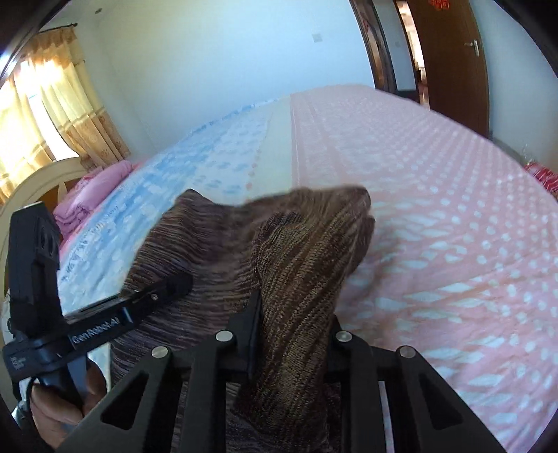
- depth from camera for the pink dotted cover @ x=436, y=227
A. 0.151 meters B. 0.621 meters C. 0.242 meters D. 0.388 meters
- A. 0.151 meters
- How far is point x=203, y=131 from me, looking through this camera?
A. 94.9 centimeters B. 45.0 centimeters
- A. 94.9 centimeters
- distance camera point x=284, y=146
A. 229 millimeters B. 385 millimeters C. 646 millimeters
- B. 385 millimeters
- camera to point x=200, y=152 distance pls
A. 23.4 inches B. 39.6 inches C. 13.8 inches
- A. 23.4 inches
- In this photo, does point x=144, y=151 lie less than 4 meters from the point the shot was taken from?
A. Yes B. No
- A. Yes
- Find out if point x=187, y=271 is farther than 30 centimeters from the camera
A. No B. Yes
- A. No
